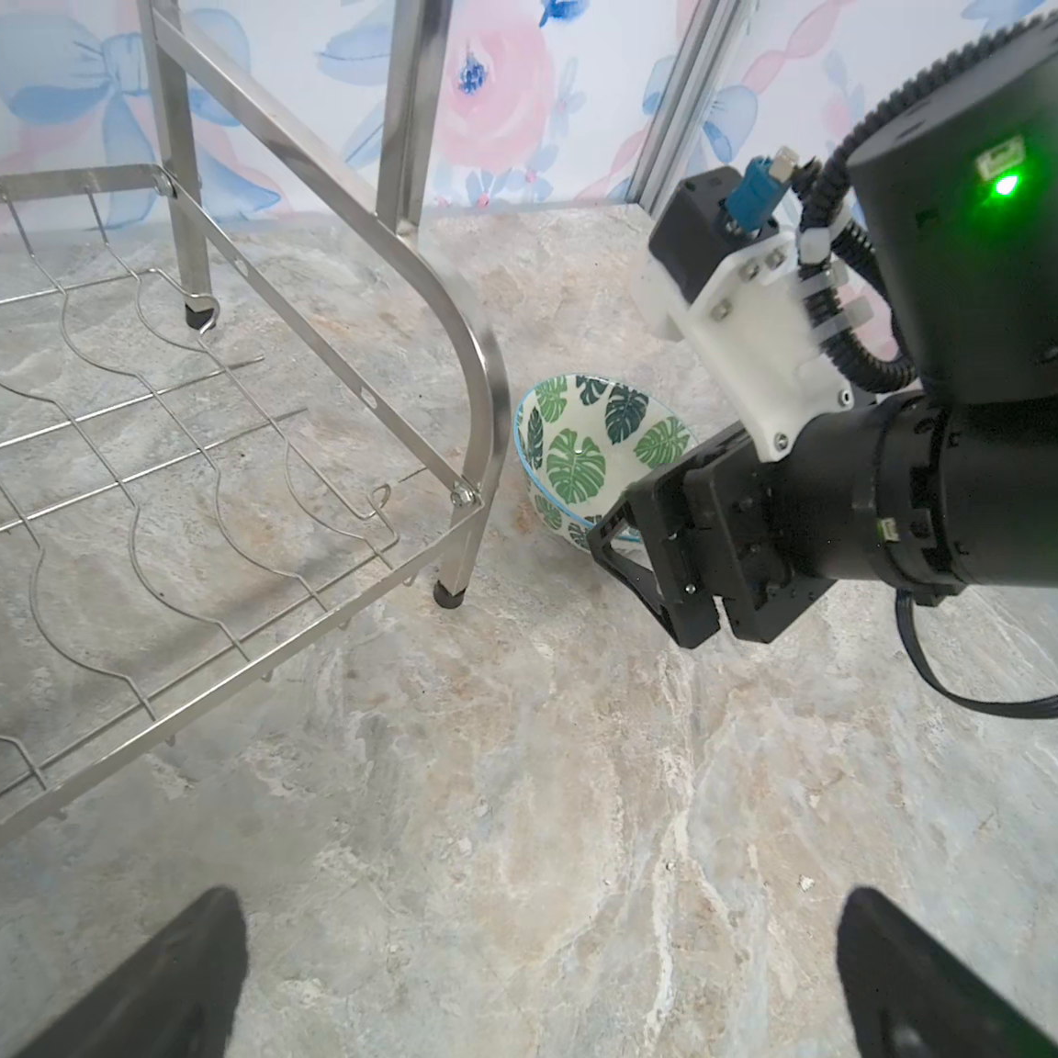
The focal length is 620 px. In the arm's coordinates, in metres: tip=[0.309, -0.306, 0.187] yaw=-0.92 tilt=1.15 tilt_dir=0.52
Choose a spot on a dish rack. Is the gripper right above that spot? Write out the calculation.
Dish rack: pixel (297, 599)
Where the gripper would land: (403, 1021)
Gap right in the image ≈ -0.074 m
Gap up in the image ≈ 0.159 m
Image right, in the arm's axes = (cos(yaw), sin(yaw)) = (cos(-0.92), sin(-0.92)) = (0.606, -0.796)
Image up, in the arm's axes = (-sin(yaw), cos(yaw)) = (0.796, 0.606)
Move = gap right × image right + gap up × image up = -0.074 × (0.606, -0.796) + 0.159 × (0.796, 0.606) = (0.082, 0.155) m
New position = tip + move = (0.309, -0.306) + (0.082, 0.155) = (0.391, -0.151) m
Length of the move = √(0.082² + 0.155²) = 0.175 m
Lined up (within 0.02 m)? 0.175 ≥ 0.02, so no
